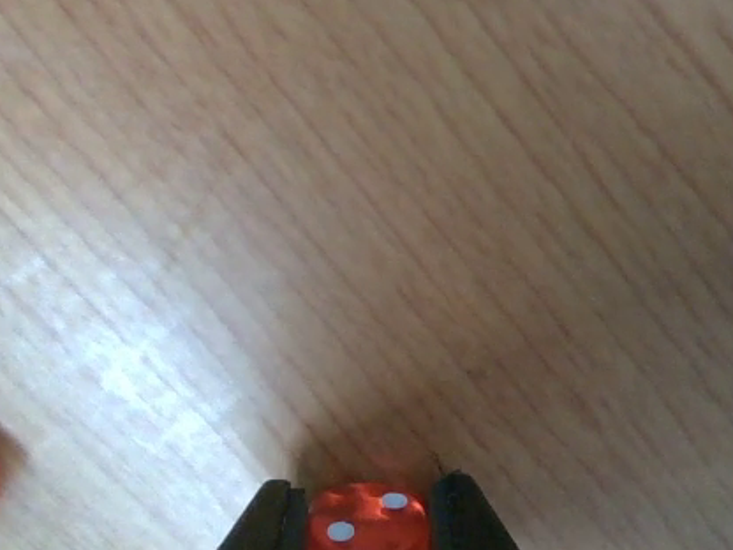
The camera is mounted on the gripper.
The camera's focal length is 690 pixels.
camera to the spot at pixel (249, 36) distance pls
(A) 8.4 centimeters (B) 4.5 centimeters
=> A
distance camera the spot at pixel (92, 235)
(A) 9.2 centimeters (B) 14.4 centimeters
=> A
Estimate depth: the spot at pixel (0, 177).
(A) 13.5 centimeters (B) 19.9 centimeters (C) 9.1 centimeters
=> C
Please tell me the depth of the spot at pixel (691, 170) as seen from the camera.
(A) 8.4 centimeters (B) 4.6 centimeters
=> A
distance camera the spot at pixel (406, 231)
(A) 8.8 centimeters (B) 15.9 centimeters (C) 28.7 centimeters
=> A
